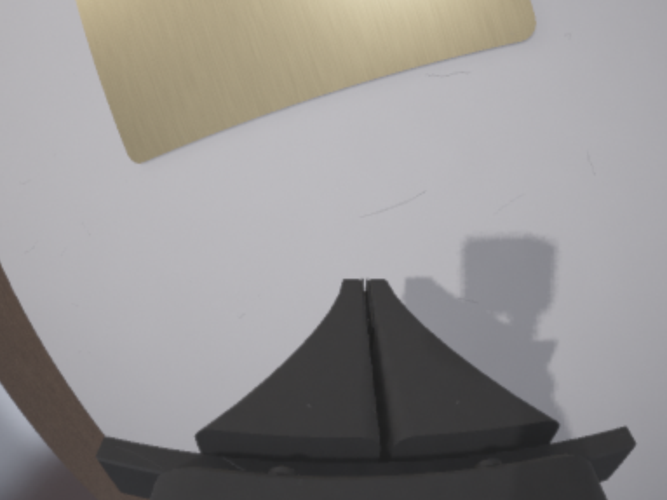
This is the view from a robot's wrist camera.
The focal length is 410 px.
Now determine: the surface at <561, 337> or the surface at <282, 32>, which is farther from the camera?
The surface at <561, 337>.

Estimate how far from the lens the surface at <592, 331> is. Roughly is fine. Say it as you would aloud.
Twenty centimetres.

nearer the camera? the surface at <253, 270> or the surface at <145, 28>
The surface at <145, 28>.

